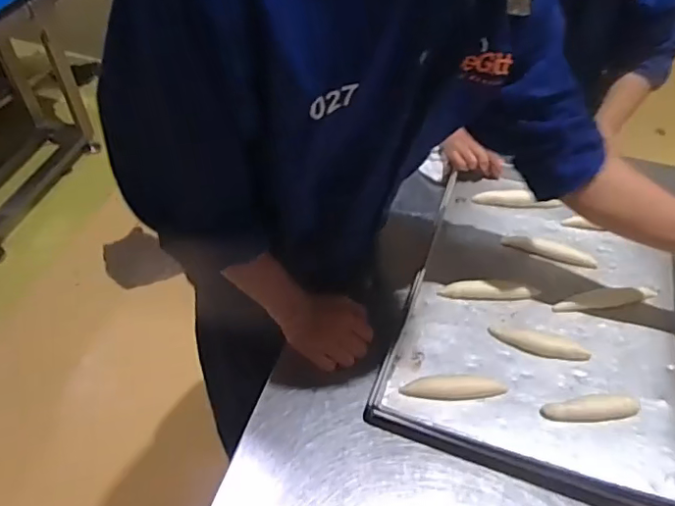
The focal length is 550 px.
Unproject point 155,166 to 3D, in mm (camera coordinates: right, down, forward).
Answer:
(-169, -81, 517)

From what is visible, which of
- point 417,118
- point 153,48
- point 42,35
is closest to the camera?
point 153,48

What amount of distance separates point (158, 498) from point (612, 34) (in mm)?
1566

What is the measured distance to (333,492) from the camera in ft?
2.125

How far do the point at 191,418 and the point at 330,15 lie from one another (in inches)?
57.76

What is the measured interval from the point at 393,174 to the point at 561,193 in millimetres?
253

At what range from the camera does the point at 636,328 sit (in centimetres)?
76.5

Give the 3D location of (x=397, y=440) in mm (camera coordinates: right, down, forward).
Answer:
(75, 231, 687)

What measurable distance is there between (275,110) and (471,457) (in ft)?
1.557

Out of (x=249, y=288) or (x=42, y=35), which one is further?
(x=42, y=35)

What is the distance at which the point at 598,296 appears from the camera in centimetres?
80.1

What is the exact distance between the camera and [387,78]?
1.594 ft

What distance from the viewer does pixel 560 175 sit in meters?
0.693

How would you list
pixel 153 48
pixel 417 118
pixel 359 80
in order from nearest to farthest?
pixel 153 48 → pixel 359 80 → pixel 417 118

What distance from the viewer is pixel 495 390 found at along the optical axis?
721mm

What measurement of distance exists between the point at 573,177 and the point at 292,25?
0.443 metres

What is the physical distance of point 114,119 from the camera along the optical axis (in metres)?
0.484

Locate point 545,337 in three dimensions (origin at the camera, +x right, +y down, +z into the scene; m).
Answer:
(0.294, 0.120, 0.772)

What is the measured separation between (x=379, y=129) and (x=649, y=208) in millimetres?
389

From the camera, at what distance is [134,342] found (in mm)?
2150

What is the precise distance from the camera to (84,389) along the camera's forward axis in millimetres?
1982

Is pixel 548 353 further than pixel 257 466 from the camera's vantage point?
Yes

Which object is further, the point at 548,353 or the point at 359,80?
the point at 548,353
